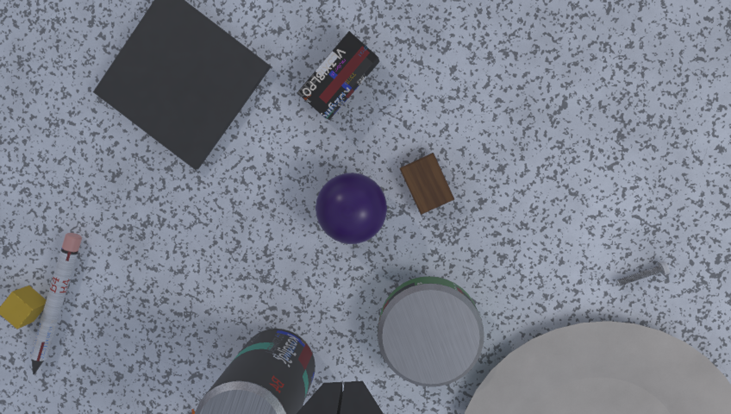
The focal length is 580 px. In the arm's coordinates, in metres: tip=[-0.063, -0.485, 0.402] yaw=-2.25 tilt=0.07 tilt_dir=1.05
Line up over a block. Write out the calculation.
Block: at (427, 183)
Where the gripper would land: (385, 232)
Error right in the picture ≈ 0.036 m
Error up in the picture ≈ 0.041 m
Picture right, in the arm's axes = (cos(yaw), sin(yaw)) = (cos(-2.25), sin(-2.25)) = (-0.628, -0.778)
Picture up, in the arm's axes = (-sin(yaw), cos(yaw)) = (0.778, -0.628)
Move = error right * picture right + error up * picture up = 0.036 * (-0.628, -0.778) + 0.041 * (0.778, -0.628) = (0.009, -0.054) m
New position = tip + move = (-0.063, -0.485) + (0.009, -0.054) = (-0.054, -0.539) m
Distance to move = sqrt(0.009^2 + (-0.054)^2) = 0.055 m
Lined up before the move (within 0.02 m)? 0.055 >= 0.02, so no
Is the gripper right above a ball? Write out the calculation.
Ball: at (351, 208)
Where the gripper would land: (385, 232)
Error right in the picture ≈ -0.023 m
Error up in the picture ≈ 0.028 m
Picture right, in the arm's axes = (cos(yaw), sin(yaw)) = (cos(-2.25), sin(-2.25)) = (-0.628, -0.778)
Picture up, in the arm's axes = (-sin(yaw), cos(yaw)) = (0.778, -0.628)
Move = error right * picture right + error up * picture up = -0.023 * (-0.628, -0.778) + 0.028 * (0.778, -0.628) = (0.036, 0.000) m
New position = tip + move = (-0.063, -0.485) + (0.036, 0.000) = (-0.027, -0.485) m
Distance to move = sqrt(0.036^2 + 0.000^2) = 0.036 m
Lined up (within 0.02 m)? 0.036 >= 0.02, so no
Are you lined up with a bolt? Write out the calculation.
Bolt: at (645, 273)
Where the gripper would land: (385, 232)
Error right in the picture ≈ 0.210 m
Error up in the picture ≈ -0.042 m
Picture right, in the arm's axes = (cos(yaw), sin(yaw)) = (cos(-2.25), sin(-2.25)) = (-0.628, -0.778)
Picture up, in the arm's axes = (-sin(yaw), cos(yaw)) = (0.778, -0.628)
Move = error right * picture right + error up * picture up = 0.210 * (-0.628, -0.778) + (-0.042) * (0.778, -0.628) = (-0.165, -0.137) m
New position = tip + move = (-0.063, -0.485) + (-0.165, -0.137) = (-0.228, -0.622) m
Distance to move = sqrt((-0.165)^2 + (-0.137)^2) = 0.214 m
Lined up (within 0.02 m)? 0.214 >= 0.02, so no
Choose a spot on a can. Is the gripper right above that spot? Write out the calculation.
Can: at (430, 331)
Where the gripper would land: (385, 232)
Error right in the picture ≈ 0.033 m
Error up in the picture ≈ -0.075 m
Picture right, in the arm's axes = (cos(yaw), sin(yaw)) = (cos(-2.25), sin(-2.25)) = (-0.628, -0.778)
Picture up, in the arm's axes = (-sin(yaw), cos(yaw)) = (0.778, -0.628)
Move = error right * picture right + error up * picture up = 0.033 * (-0.628, -0.778) + (-0.075) * (0.778, -0.628) = (-0.079, 0.021) m
New position = tip + move = (-0.063, -0.485) + (-0.079, 0.021) = (-0.142, -0.464) m
Distance to move = sqrt((-0.079)^2 + 0.021^2) = 0.082 m
Lined up (within 0.02 m)? 0.082 >= 0.02, so no
